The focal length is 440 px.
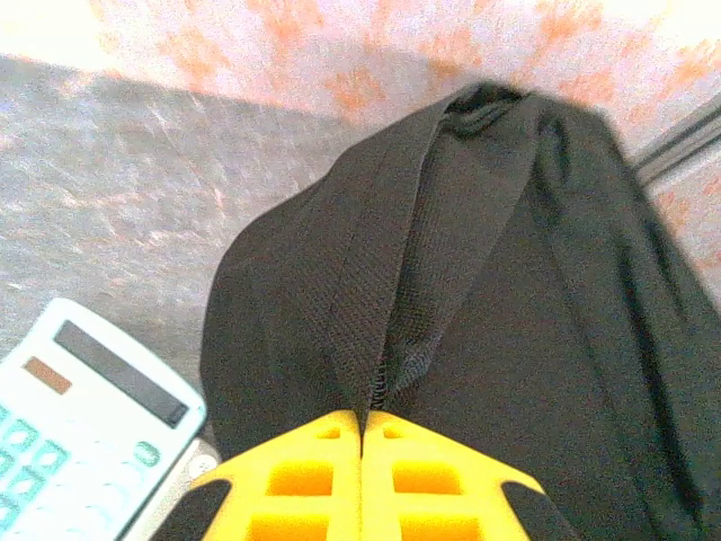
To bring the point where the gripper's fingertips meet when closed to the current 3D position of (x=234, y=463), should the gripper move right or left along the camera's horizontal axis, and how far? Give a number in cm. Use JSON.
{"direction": "left", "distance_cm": 2.1}

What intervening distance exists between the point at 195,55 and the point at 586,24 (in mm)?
327

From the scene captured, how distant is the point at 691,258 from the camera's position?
455 mm

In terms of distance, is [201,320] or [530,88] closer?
[201,320]

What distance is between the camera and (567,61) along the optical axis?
386mm

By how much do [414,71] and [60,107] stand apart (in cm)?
30.2

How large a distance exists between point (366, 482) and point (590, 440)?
0.270 meters

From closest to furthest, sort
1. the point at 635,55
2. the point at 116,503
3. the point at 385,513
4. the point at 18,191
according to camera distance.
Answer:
the point at 385,513, the point at 116,503, the point at 18,191, the point at 635,55

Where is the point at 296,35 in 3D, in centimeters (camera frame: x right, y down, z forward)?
(-5.6, -19.1, 36.1)

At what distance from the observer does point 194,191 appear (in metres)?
0.370

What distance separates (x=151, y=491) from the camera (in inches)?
10.35

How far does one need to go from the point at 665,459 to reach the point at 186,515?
331 millimetres

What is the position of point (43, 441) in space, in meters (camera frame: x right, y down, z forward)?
(-0.191, 0.103, 0.258)

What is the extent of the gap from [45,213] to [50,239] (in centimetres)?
2.2

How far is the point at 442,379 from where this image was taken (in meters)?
0.263

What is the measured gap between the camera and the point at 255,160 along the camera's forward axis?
15.66 inches

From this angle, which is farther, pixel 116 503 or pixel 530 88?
pixel 530 88

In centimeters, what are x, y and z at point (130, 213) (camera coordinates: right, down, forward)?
(-18.6, -4.2, 34.7)

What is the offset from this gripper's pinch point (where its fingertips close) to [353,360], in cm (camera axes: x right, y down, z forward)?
(-0.3, -1.5, 0.4)

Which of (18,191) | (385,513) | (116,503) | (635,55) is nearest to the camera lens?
(385,513)

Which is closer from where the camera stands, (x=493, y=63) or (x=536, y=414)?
(x=536, y=414)

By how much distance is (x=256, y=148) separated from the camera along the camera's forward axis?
40.3 centimetres

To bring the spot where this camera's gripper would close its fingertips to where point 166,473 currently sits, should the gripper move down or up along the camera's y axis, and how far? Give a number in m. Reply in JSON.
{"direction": "down", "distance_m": 0.092}

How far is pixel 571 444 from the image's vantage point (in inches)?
10.72

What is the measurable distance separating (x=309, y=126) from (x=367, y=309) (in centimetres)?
36.3

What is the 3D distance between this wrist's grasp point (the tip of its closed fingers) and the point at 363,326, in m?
0.023

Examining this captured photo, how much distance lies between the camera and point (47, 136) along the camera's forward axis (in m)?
0.350
